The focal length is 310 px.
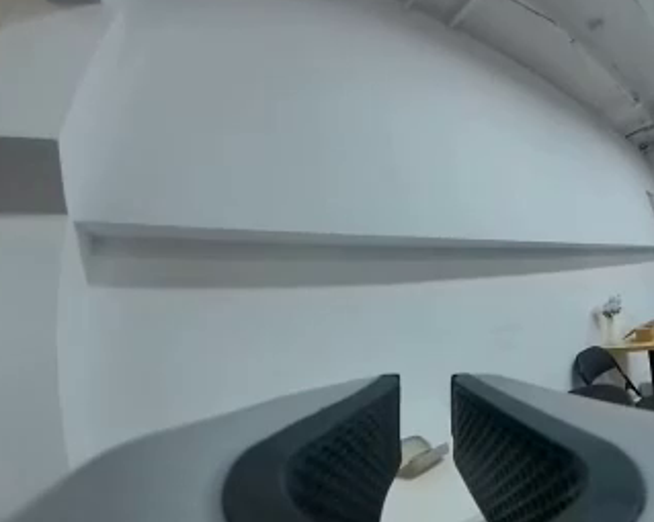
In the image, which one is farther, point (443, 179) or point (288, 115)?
point (443, 179)

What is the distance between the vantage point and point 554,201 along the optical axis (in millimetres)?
1549

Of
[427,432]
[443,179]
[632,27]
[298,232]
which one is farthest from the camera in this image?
[632,27]

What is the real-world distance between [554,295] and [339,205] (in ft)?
4.899

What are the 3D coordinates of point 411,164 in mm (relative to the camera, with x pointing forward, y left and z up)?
(1233, -342, 410)

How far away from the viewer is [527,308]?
4.821 ft

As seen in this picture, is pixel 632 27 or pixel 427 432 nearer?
pixel 427 432

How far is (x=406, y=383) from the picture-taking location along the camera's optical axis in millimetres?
1171

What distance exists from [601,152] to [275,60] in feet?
9.950

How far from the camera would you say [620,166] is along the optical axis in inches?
87.81

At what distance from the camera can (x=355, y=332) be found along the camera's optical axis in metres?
1.167

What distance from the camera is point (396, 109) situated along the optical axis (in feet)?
4.226

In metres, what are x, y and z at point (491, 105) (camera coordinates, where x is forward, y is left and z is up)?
(1.573, -0.971, 0.979)

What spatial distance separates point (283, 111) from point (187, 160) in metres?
0.390

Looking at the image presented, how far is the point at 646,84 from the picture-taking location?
1.927 m

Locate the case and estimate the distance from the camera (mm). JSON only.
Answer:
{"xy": [423, 459], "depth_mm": 736}

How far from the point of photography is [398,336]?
3.974ft

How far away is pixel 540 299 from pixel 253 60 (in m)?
1.908
